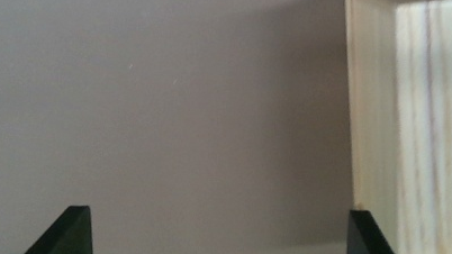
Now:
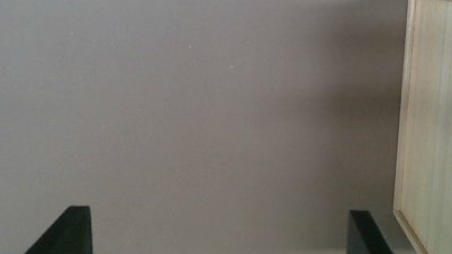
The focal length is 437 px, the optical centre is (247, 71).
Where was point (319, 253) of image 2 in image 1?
[287, 250]
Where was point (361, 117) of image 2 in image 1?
[311, 117]
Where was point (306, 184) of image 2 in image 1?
[265, 187]
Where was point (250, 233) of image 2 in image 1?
[216, 238]
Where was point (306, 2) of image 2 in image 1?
[241, 10]
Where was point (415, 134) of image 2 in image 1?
[363, 132]
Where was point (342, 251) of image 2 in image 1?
[309, 246]
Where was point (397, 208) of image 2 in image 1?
[357, 201]
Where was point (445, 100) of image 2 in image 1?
[378, 105]
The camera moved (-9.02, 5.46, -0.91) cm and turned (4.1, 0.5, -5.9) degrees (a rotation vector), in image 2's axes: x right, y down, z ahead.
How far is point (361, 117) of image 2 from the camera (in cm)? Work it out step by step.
Same point in image 1: (311, 117)
Lens distortion: small
With the camera's turn undone = (311, 117) rotated by (-4.1, -0.5, 5.9) degrees = (301, 155)
Disparity in x = 301 - 361 = -60 px
Pixels from centre = 301 - 247 = 54 px
Depth = (focal length * move right - pixels from centre * move ahead) / disparity = (437 * (-9.02) - 54 * (-0.91)) / (-60) = (-3941.74 - (-49.14)) / (-60) = -3892.6 / (-60) = 64.9 cm
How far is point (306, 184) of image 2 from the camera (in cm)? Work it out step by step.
Same point in image 1: (265, 187)
Lens distortion: small
With the camera's turn undone = (265, 187) rotated by (-4.1, -0.5, 5.9) degrees = (248, 222)
Disparity in x = 248 - 306 = -58 px
Pixels from centre = 248 - 247 = 1 px
Depth = (focal length * move right - pixels from centre * move ahead) / disparity = (437 * (-9.02) - 1 * (-0.91)) / (-58) = (-3941.74 - (-0.91)) / (-58) = -3940.83 / (-58) = 67.9 cm
